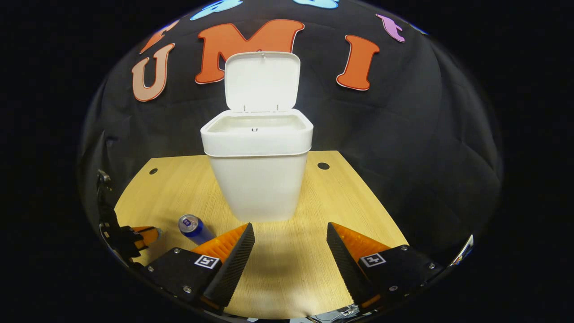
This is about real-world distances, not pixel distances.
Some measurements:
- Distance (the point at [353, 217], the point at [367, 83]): 55.3cm
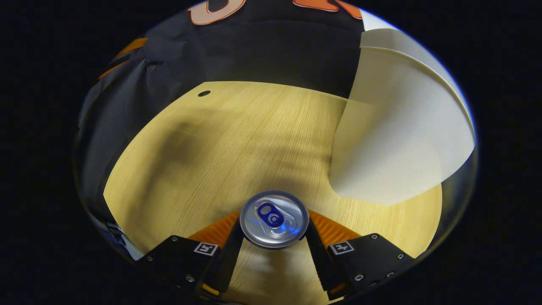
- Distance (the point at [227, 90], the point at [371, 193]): 52.1cm
